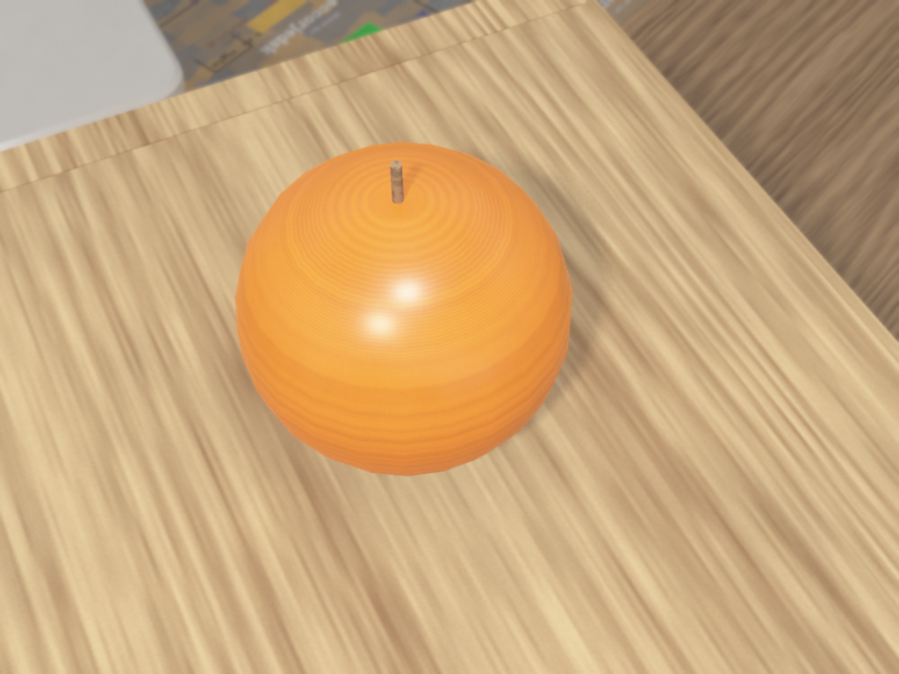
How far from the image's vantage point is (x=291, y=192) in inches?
12.23

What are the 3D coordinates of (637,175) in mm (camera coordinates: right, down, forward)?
(53, -46, 400)

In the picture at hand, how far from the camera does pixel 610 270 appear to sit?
378 millimetres

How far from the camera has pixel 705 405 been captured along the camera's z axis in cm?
34.9

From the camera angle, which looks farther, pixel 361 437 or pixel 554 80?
pixel 554 80

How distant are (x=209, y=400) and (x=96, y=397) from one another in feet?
0.094

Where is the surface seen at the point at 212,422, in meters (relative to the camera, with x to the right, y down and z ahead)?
(-0.058, 0.021, 0.348)

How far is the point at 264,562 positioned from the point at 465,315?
80mm

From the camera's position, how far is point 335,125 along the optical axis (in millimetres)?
415

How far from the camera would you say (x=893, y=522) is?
0.327m

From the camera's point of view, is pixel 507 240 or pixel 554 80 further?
pixel 554 80

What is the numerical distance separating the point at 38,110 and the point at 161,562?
1078 mm

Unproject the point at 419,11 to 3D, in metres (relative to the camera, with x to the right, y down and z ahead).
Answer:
(-0.046, -0.491, 2.131)

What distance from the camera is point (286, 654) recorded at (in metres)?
0.308

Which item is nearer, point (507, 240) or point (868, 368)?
point (507, 240)

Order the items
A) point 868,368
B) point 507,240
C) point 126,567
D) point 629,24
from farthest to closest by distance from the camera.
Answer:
point 629,24, point 868,368, point 126,567, point 507,240

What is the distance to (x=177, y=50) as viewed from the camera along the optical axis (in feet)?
6.831

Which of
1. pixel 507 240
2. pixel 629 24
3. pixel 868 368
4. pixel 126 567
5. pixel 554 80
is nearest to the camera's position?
pixel 507 240

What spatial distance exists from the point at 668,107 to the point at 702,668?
0.180 meters

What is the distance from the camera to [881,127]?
2.440 feet

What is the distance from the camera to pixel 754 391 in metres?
0.351

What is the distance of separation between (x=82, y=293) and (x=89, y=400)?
0.119 feet

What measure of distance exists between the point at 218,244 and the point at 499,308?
121mm
